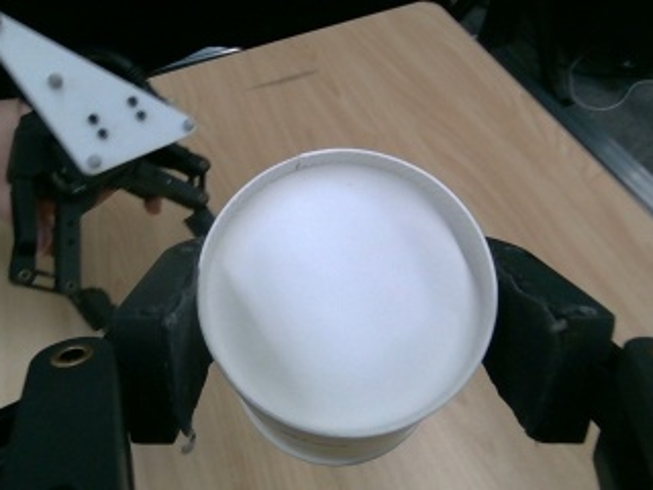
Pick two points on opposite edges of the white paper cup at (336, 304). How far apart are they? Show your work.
True size ≈ 5.4 cm
Endpoints: (228, 377), (471, 215)
Size in pixels = sqrt((471 - 228)^2 + (377 - 215)^2) = 292 px
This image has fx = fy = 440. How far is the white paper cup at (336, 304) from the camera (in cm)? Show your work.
Depth = focal length * true size / size in pixels = 440 * 5.4 / 292 = 8.1 cm
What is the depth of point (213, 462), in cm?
31.4
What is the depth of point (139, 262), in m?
0.400
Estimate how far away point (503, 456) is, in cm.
30.8
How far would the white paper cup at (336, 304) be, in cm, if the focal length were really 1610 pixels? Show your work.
Depth = focal length * true size / size in pixels = 1610 * 5.4 / 292 = 29.8 cm
